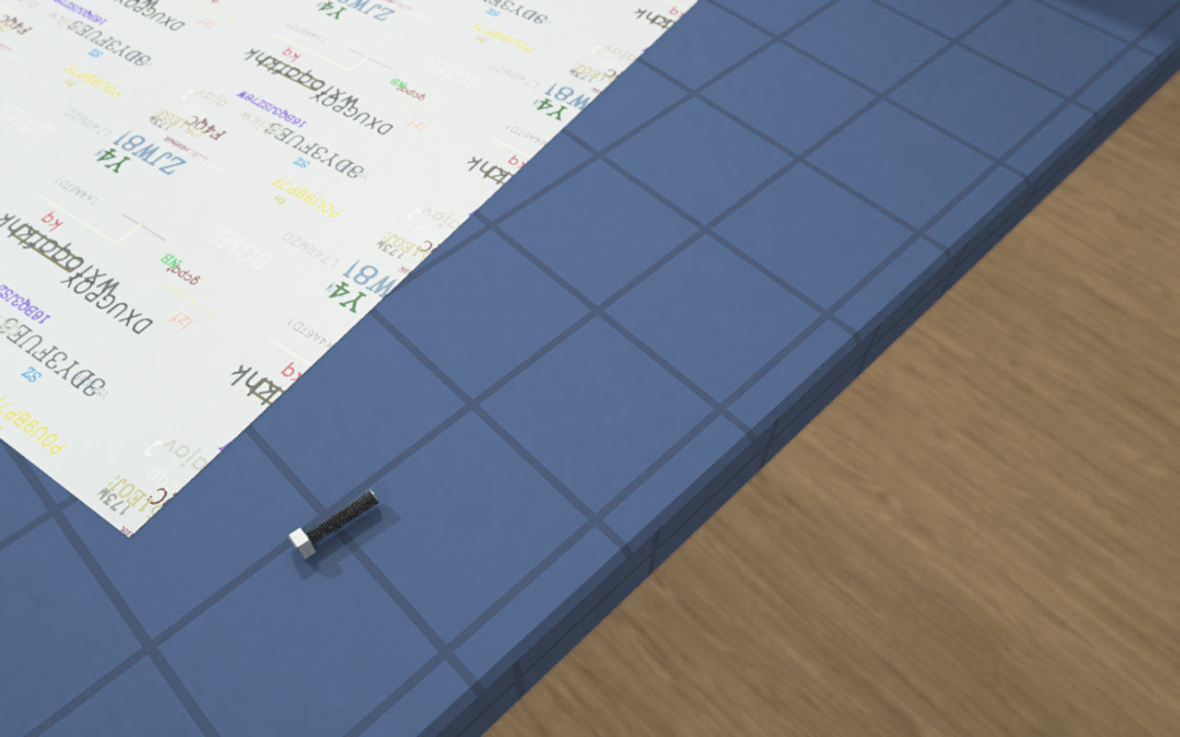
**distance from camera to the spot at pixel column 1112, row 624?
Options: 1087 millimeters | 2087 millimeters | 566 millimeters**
1087 millimeters

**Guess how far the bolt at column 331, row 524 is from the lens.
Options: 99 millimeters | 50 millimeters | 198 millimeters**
198 millimeters

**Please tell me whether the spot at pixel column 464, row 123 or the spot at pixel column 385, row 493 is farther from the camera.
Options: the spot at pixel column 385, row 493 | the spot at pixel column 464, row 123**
the spot at pixel column 464, row 123

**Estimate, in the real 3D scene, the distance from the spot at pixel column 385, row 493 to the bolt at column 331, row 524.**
15 millimeters

